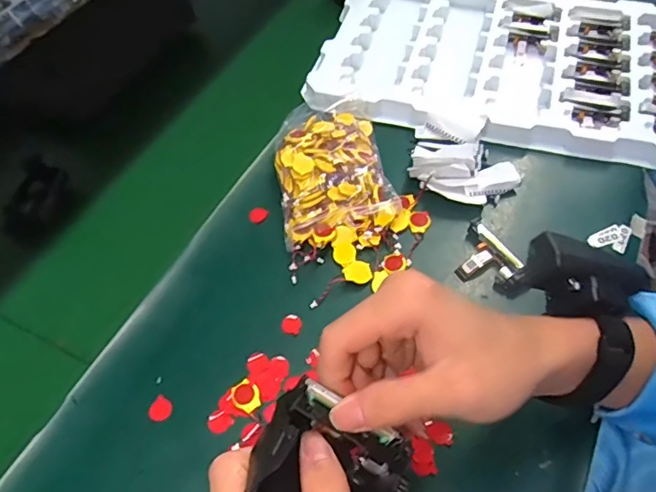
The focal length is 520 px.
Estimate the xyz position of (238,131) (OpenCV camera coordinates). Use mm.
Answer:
(-88, -115, 535)

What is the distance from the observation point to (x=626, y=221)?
1.526ft

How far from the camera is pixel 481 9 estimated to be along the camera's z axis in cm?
63.6

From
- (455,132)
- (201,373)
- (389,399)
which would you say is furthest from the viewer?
(455,132)

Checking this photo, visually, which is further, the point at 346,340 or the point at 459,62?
the point at 459,62

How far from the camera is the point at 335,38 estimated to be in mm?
604

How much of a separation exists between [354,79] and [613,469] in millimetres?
480

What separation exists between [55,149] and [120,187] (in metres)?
0.179

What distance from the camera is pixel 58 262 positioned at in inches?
18.31

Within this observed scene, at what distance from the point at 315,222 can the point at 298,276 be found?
5.2cm

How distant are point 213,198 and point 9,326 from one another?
7.76 inches

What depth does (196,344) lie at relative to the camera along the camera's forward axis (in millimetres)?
421

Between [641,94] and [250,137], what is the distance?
16.01 inches

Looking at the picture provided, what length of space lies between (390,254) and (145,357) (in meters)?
0.215

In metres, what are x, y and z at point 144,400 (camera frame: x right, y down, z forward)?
(-0.136, 0.116, 0.399)

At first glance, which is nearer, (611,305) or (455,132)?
(611,305)

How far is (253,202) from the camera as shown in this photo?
0.497m

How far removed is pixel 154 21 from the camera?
0.713 meters

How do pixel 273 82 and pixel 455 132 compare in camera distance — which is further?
pixel 273 82

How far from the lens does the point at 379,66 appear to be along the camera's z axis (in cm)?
58.3

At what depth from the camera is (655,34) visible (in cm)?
59.2

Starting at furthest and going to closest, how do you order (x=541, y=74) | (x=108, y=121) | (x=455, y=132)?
(x=108, y=121) > (x=541, y=74) > (x=455, y=132)

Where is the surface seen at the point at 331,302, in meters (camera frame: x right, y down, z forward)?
(0.004, 0.047, 0.428)
